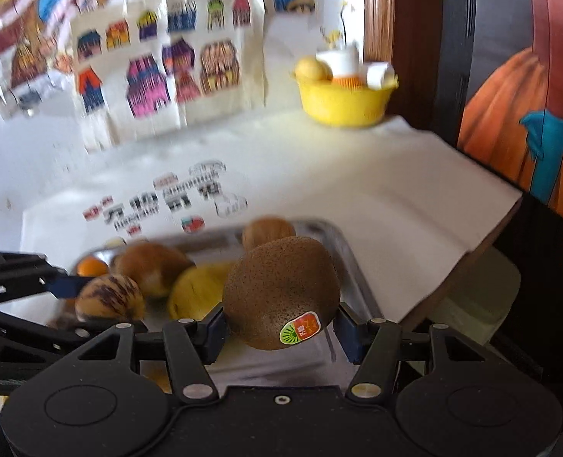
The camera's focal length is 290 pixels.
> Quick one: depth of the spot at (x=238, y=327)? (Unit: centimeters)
Approximately 11.8 centimeters
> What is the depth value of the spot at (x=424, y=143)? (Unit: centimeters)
Approximately 48.4 centimeters
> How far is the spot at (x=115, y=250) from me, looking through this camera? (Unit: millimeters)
Approximately 283 millimeters
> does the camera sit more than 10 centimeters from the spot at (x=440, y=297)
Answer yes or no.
Yes
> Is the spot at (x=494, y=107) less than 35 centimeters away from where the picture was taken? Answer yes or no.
No
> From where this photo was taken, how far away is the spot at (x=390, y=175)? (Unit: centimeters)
Approximately 39.7 centimeters
